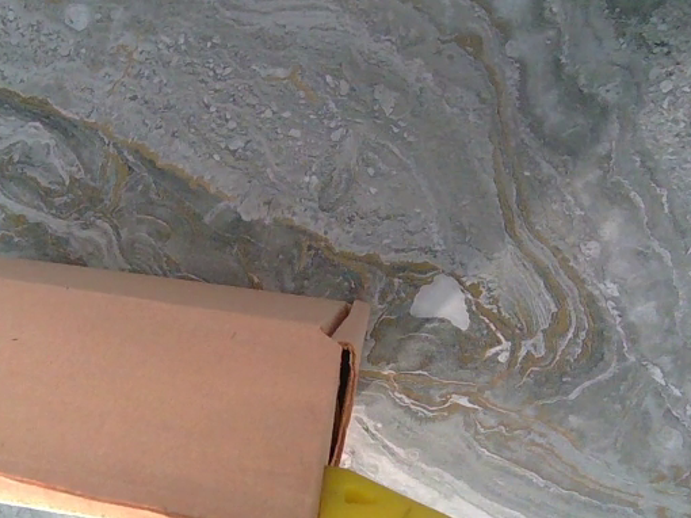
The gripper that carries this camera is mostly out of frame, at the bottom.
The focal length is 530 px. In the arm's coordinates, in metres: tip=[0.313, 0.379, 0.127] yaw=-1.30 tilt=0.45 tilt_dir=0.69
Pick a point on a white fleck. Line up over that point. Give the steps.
White fleck: pixel (441, 300)
Spot straight below the gripper: (368, 385)
Gap right in the picture ≈ 0.028 m
Gap up in the picture ≈ 0.032 m
Picture right, in the arm's axes = (cos(yaw), sin(yaw)) = (cos(-1.30), sin(-1.30)) = (0.267, -0.964)
Picture up, in the arm's axes = (-sin(yaw), cos(yaw)) = (0.964, 0.267)
Move = gap right × picture right + gap up × picture up = 0.028 × (0.267, -0.964) + 0.032 × (0.964, 0.267) = (0.038, -0.018) m
New position = tip + move = (0.313, 0.379) + (0.038, -0.018) = (0.351, 0.361) m
Length of the move = √(0.038² + (-0.018)²) = 0.042 m
Already lined up (within 0.02 m)? 0.042 ≥ 0.02, so no
